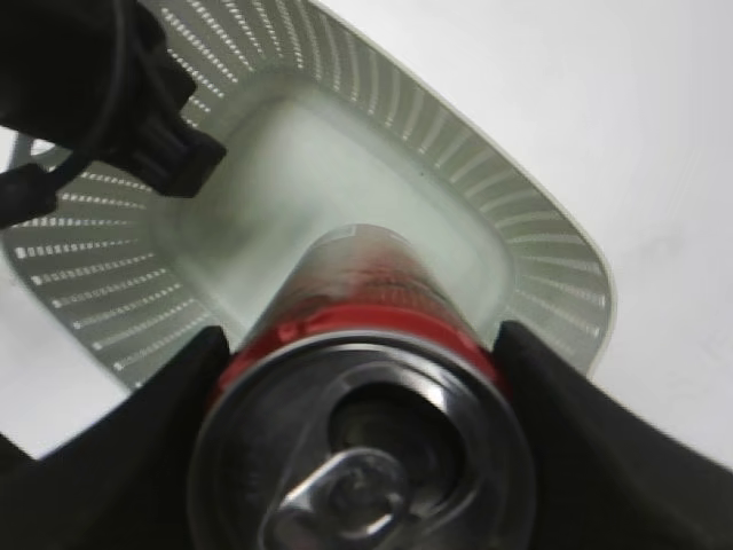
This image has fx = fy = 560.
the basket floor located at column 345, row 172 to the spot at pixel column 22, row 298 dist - 21cm
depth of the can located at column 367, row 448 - 8cm
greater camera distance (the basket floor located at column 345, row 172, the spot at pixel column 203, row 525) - the basket floor located at column 345, row 172
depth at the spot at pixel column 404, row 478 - 8cm
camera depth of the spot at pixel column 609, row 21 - 35cm
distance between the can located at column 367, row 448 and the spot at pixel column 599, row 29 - 34cm
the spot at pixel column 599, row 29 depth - 35cm
